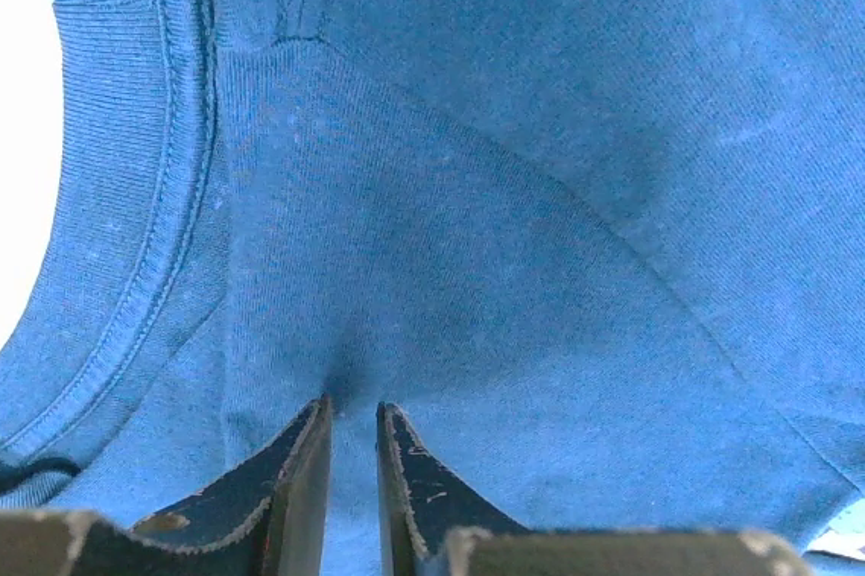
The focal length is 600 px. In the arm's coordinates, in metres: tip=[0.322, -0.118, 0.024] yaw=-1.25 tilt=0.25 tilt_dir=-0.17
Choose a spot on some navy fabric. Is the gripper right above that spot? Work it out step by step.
Navy fabric: pixel (546, 213)
Spot straight below the gripper: (350, 393)
Error right in the picture ≈ 0.044 m
Error up in the picture ≈ 0.047 m
Picture right, in the arm's axes = (cos(yaw), sin(yaw)) = (cos(-1.25), sin(-1.25)) = (0.315, -0.949)
Picture up, in the arm's axes = (-sin(yaw), cos(yaw)) = (0.949, 0.315)
Move = error right × picture right + error up × picture up = 0.044 × (0.315, -0.949) + 0.047 × (0.949, 0.315) = (0.058, -0.027) m
New position = tip + move = (0.322, -0.118) + (0.058, -0.027) = (0.380, -0.145) m
Length of the move = √(0.058² + (-0.027)²) = 0.064 m
Lined up (within 0.02 m)? 0.064 ≥ 0.02, so no
